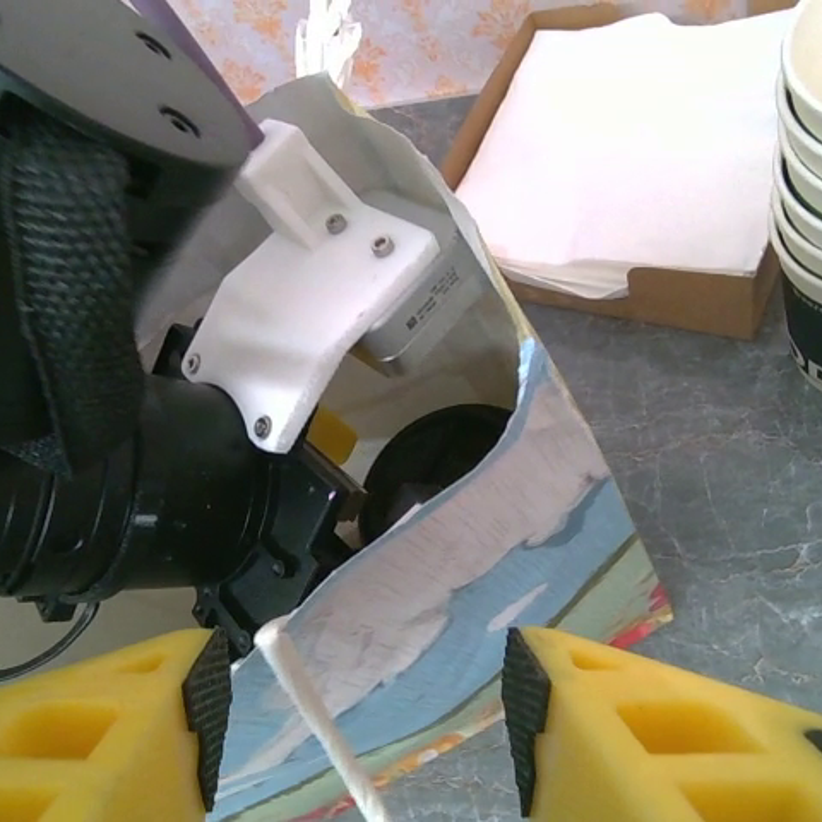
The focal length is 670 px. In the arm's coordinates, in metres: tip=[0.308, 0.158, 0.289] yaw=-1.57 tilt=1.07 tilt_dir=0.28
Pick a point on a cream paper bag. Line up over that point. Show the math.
Cream paper bag: at (403, 620)
Spot straight below the gripper: (640, 763)
Offset right in the image ~ -0.020 m
Offset up in the image ~ 0.019 m
Image right, in the arm's axes = (cos(yaw), sin(yaw)) = (cos(-1.57), sin(-1.57)) = (0.001, -1.000)
Image up, in the arm's axes = (-sin(yaw), cos(yaw)) = (1.000, 0.001)
Move = offset right * image right + offset up * image up = -0.020 * (0.001, -1.000) + 0.019 * (1.000, 0.001) = (0.019, 0.020) m
New position = tip + move = (0.308, 0.158) + (0.019, 0.020) = (0.327, 0.178) m
Distance to move = sqrt(0.019**2 + 0.020**2) = 0.028 m
Lined up already (within 0.02 m)? 0.028 >= 0.02, so no
